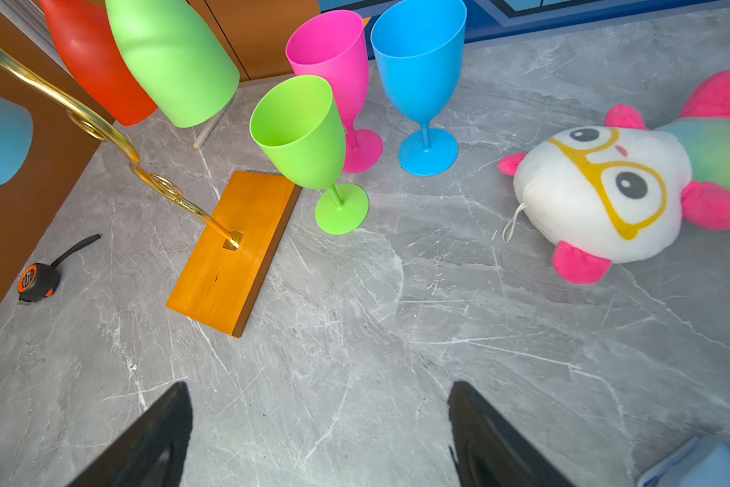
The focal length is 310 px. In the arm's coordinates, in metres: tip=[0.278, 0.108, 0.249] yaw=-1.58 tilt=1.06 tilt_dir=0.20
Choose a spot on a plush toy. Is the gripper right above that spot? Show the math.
Plush toy: at (609, 184)
Where the gripper would land: (405, 415)
Offset right in the picture ≈ 0.189 m
Offset up in the picture ≈ 0.141 m
Picture right, in the arm's axes = (cos(yaw), sin(yaw)) = (cos(-1.58), sin(-1.58)) = (-0.009, -1.000)
Picture up, in the arm's axes = (-sin(yaw), cos(yaw)) = (1.000, -0.009)
Move = offset right × picture right + offset up × picture up = 0.189 × (-0.009, -1.000) + 0.141 × (1.000, -0.009) = (0.139, -0.190) m
Target = tip + move = (0.278, 0.108) + (0.139, -0.190) = (0.417, -0.082) m
Length of the move = √(0.139² + (-0.190)²) = 0.235 m
Lined up (within 0.02 m)? 0.235 ≥ 0.02, so no
